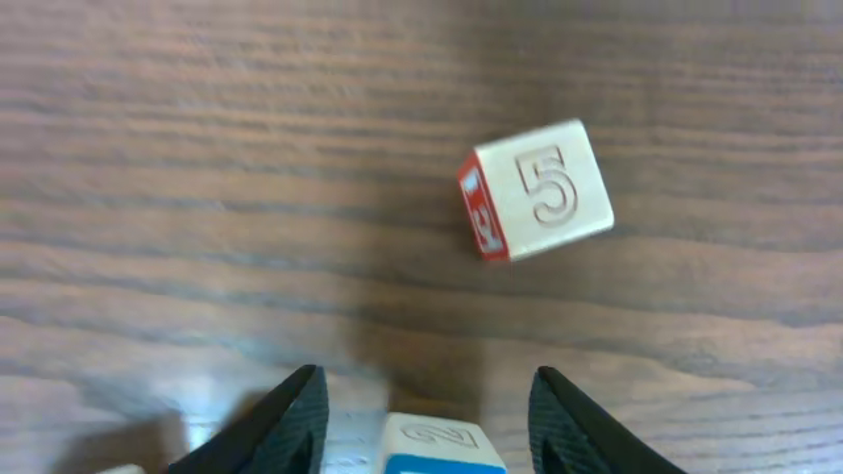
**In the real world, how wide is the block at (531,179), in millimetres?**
approx. 38 mm

